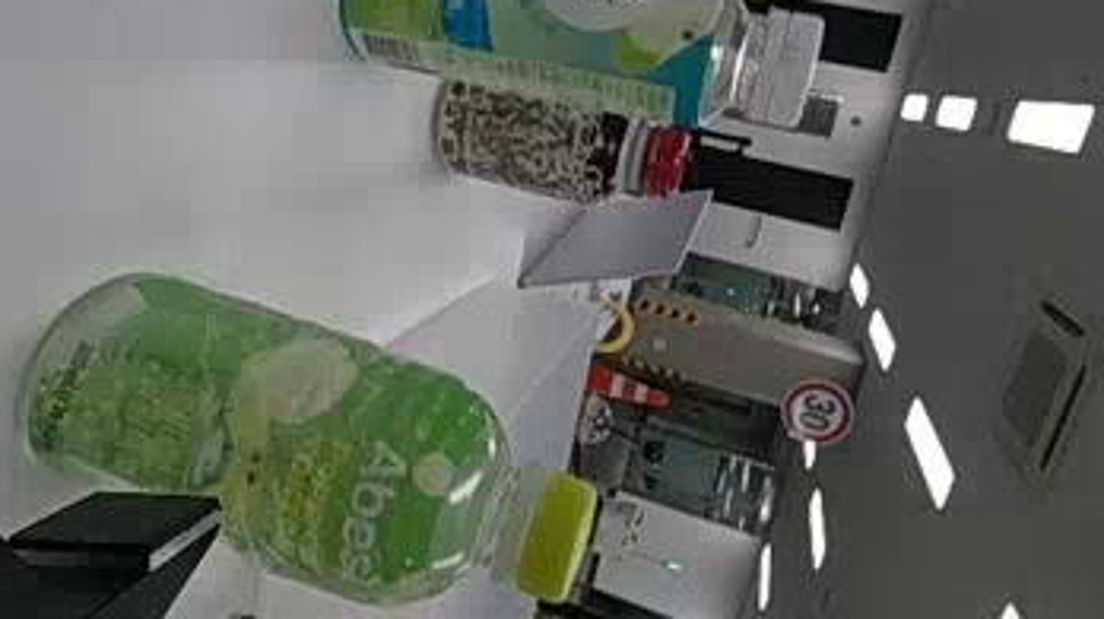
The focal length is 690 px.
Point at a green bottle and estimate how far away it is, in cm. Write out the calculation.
Pixel: (195, 395)
Endpoints: (33, 362), (584, 545)
Size in pixels = √((584 - 33)² + (545 - 362)²) = 581 px
Physical size ≈ 15.1 cm
Depth = focal length × physical size / size in pixels = 690 × 15.1 / 581 = 17.9 cm
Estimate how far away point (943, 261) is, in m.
5.49
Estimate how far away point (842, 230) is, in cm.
813.2
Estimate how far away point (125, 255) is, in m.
0.20
